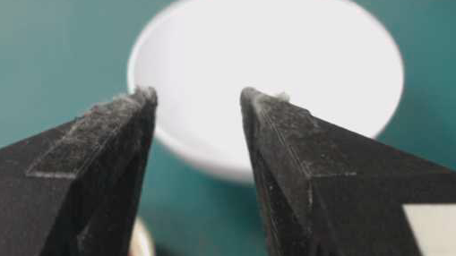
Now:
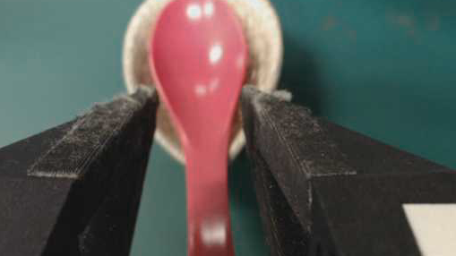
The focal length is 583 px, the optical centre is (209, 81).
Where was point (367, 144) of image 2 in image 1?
on the gripper
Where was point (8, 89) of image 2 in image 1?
out of view
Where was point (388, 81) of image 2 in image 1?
out of view
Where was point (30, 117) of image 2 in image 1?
out of view
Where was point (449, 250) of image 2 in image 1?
on the gripper
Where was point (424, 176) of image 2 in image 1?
on the gripper
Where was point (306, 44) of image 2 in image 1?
out of view
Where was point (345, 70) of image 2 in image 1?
out of view
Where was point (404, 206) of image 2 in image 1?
on the gripper
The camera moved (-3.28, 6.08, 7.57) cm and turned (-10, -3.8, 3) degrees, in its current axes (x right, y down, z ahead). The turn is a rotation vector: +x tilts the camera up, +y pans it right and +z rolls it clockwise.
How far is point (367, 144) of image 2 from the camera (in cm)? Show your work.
Match in image 1: it moves with the camera, so can't triangulate
Depth by eye ≈ 10.8 cm
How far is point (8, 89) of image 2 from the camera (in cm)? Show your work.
Match in image 1: out of view, so can't triangulate
Depth by eye ≈ 26.1 cm
